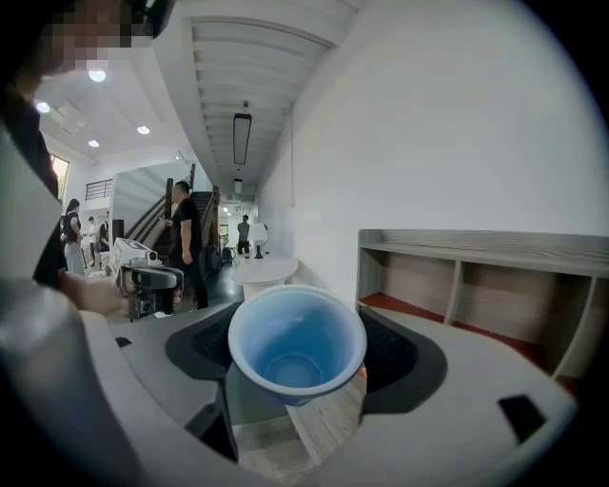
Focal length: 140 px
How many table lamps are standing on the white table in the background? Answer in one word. One
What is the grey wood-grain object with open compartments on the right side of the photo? It is a shelf unit with open compartments.
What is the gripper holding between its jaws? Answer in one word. Cup
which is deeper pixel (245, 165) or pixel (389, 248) pixel (245, 165)
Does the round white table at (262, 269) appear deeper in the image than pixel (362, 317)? Yes
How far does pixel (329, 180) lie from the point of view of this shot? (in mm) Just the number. 871
